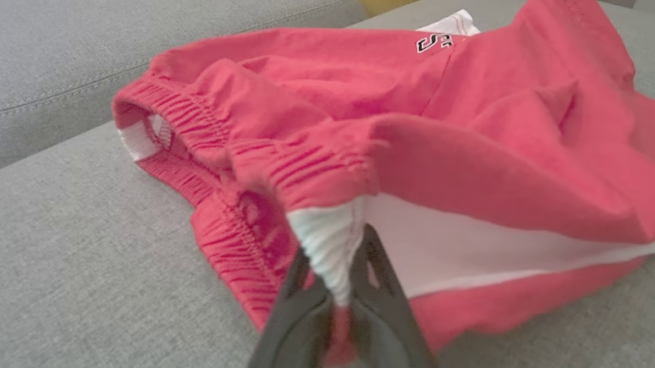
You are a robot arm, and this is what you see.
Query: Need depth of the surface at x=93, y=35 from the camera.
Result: 44.5 centimetres
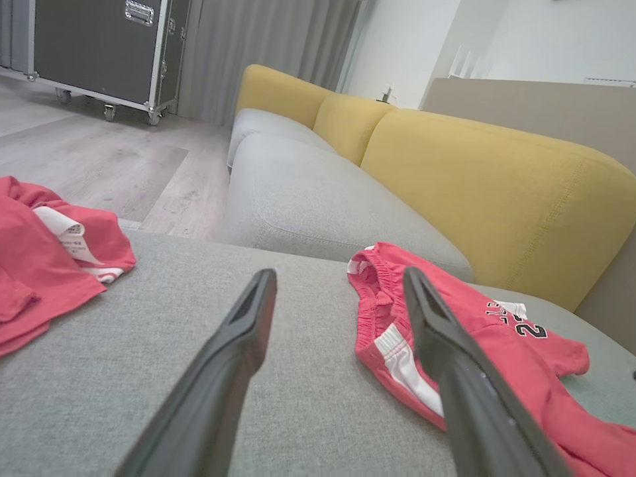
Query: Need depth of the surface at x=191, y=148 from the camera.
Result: 221.2 centimetres
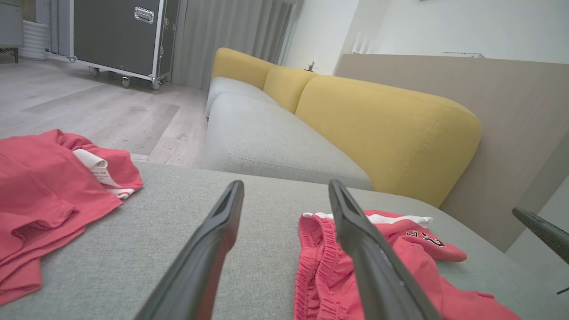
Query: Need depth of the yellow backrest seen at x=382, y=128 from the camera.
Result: 84.8 centimetres
